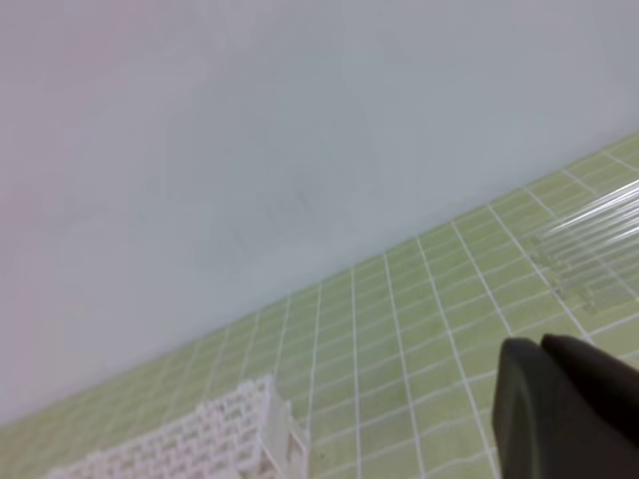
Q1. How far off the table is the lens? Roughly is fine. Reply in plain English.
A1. The camera is 11 inches above the table.

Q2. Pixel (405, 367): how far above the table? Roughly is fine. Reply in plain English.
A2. Relative to the table, the height of pixel (405, 367) is 0 inches.

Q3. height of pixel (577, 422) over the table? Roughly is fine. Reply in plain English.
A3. Relative to the table, the height of pixel (577, 422) is 9 inches.

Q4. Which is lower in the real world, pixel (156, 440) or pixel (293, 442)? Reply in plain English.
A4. The one that's lower is pixel (293, 442).

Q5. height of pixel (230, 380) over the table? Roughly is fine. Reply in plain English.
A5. Pixel (230, 380) is 0 inches above the table.

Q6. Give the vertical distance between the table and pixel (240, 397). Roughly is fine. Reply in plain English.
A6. Relative to the table, the height of pixel (240, 397) is 3 inches.

